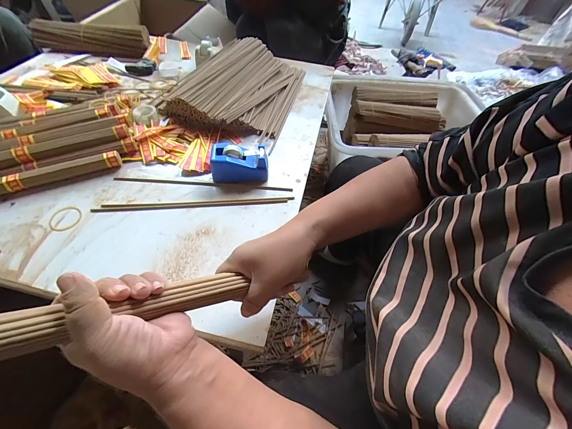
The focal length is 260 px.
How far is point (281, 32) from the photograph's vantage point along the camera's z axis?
2.920 feet

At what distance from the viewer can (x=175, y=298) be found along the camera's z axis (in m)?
0.220

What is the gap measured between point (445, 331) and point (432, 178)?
169 millimetres

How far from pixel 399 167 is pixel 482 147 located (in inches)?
3.43

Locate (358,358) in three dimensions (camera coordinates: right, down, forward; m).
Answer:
(0.200, 0.397, 0.709)

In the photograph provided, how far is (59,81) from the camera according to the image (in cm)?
60.6

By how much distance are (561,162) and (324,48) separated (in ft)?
3.333

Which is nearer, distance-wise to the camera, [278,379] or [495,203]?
[495,203]

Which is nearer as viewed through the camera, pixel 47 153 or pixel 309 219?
pixel 309 219

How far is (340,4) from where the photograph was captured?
37.10 inches

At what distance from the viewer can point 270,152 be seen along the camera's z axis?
525 mm

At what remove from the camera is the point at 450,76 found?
1.634 m

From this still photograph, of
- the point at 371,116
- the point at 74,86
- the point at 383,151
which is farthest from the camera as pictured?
the point at 371,116

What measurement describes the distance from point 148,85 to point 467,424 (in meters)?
0.802

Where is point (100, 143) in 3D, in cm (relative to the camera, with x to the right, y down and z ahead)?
(-33.7, -12.8, 46.5)

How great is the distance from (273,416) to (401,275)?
0.533 ft

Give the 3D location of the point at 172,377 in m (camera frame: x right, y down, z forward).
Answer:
(-0.085, 0.122, 0.192)

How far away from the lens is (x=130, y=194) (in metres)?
0.438

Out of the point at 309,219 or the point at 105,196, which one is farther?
the point at 105,196

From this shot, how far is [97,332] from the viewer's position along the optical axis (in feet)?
0.567

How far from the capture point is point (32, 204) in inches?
16.20

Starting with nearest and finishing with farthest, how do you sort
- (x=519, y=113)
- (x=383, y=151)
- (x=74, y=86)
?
(x=519, y=113), (x=74, y=86), (x=383, y=151)

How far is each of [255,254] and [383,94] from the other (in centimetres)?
93.5
